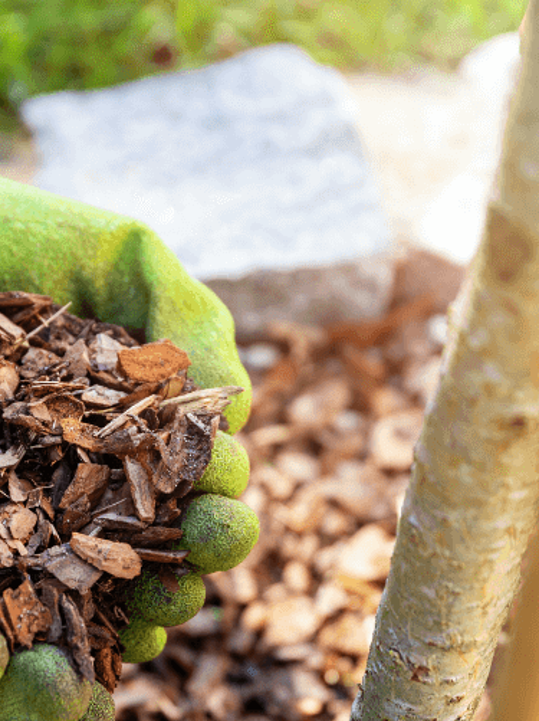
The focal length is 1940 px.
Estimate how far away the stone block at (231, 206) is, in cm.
84.5
